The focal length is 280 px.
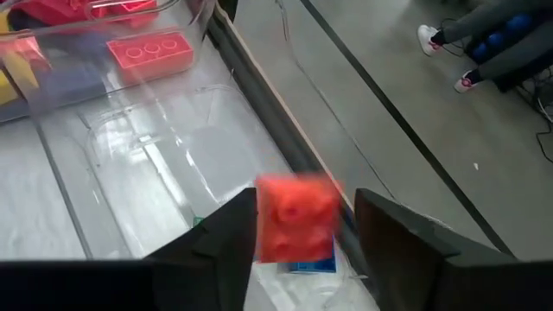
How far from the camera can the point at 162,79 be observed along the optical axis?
269mm

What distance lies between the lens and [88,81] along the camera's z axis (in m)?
0.229

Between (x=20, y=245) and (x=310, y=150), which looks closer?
(x=20, y=245)

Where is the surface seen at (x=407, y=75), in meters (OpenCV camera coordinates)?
(0.906, -0.562, 1.933)

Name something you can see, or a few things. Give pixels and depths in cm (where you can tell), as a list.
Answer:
- blue block [313,267]
- blurred red square block [298,217]: 9.4 cm

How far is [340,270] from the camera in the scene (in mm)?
243

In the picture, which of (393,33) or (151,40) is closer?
(151,40)

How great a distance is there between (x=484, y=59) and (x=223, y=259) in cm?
284.1

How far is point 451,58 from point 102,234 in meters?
2.655

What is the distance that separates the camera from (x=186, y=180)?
0.236 m

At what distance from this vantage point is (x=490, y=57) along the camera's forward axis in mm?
2179

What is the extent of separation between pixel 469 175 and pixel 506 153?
477mm

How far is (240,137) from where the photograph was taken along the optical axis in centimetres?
26.8

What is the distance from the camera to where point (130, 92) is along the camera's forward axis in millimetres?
253

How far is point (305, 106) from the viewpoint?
59.83 inches

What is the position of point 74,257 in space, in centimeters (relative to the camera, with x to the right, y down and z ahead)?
(-13.8, 6.9, 19.0)

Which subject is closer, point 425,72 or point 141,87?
point 141,87

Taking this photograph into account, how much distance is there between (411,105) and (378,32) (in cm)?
65.1
